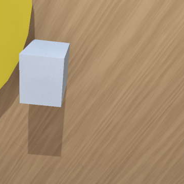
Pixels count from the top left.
**Question:** If the hand keeps moving straight where it points, how far until the fingertips are level with the block at column 43, row 72? Measure in millimeters.
**Answer:** 70 mm

**Question:** To get my fingers lined up with the block at column 43, row 72, which way and how far do I move sideways? Measure in millimeters.
**Answer:** 29 mm left

**Question:** In the eye-in-hand camera, how far vertically is the block at column 43, row 72 from the gripper's approach line? Measure in millimeters.
**Answer:** 10 mm up

